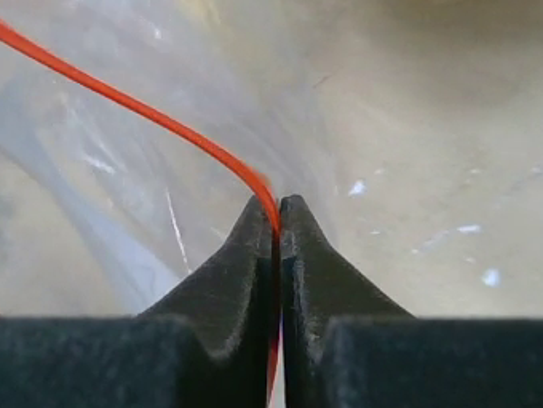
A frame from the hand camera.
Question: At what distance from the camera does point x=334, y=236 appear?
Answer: roughly 11.6 inches

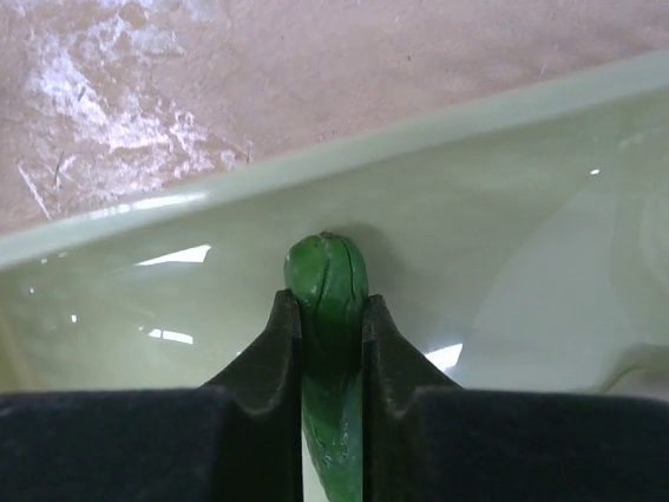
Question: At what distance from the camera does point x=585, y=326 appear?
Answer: roughly 6.5 inches

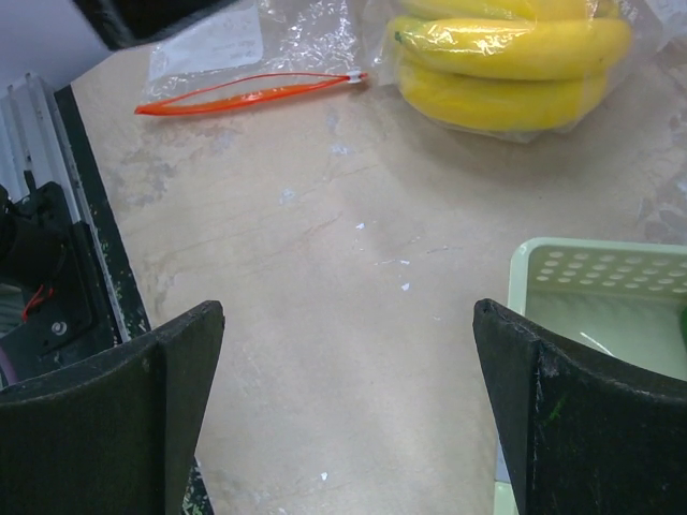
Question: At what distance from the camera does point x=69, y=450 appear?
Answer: roughly 2.7 inches

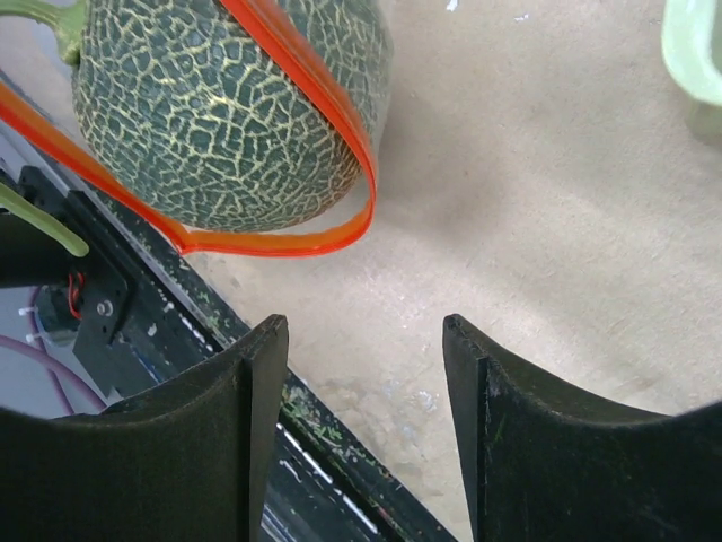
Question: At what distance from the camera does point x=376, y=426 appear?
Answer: roughly 10.4 inches

